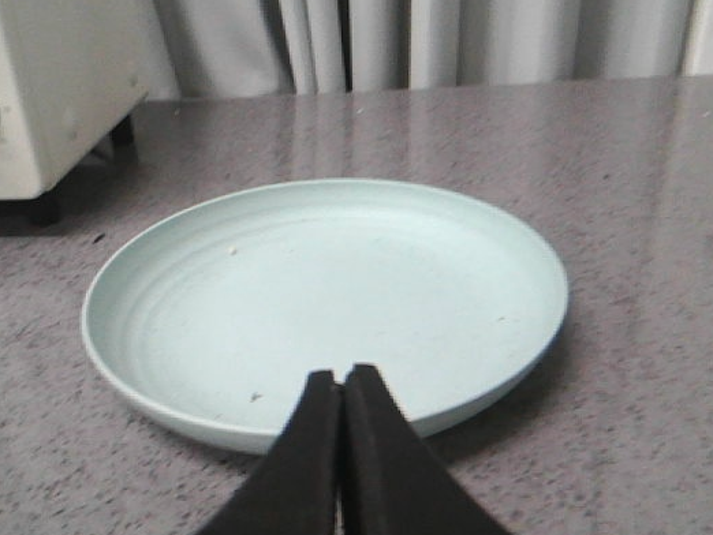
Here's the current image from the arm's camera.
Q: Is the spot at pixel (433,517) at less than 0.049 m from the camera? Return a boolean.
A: False
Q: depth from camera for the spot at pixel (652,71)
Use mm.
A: 644 mm
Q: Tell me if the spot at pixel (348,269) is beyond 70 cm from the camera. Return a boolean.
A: False
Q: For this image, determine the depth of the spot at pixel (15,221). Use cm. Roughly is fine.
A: 41 cm
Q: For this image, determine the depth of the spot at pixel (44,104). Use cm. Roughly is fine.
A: 36 cm
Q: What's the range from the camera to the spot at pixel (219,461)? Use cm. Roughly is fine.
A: 23 cm
